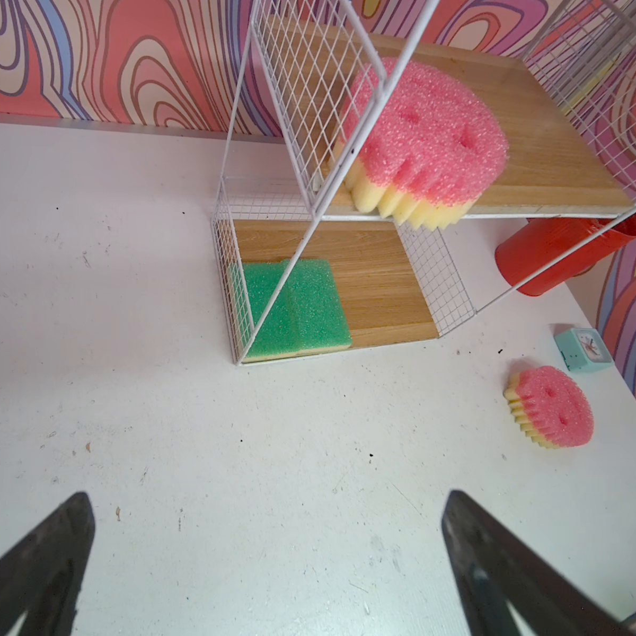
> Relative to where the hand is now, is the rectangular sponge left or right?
right
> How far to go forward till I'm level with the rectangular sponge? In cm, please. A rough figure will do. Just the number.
30
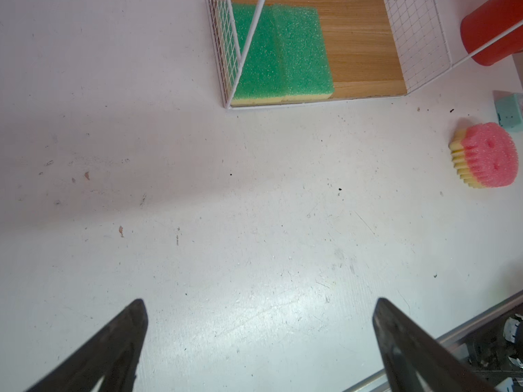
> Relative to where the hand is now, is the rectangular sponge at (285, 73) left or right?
right
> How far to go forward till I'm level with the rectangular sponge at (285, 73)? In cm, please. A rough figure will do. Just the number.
25
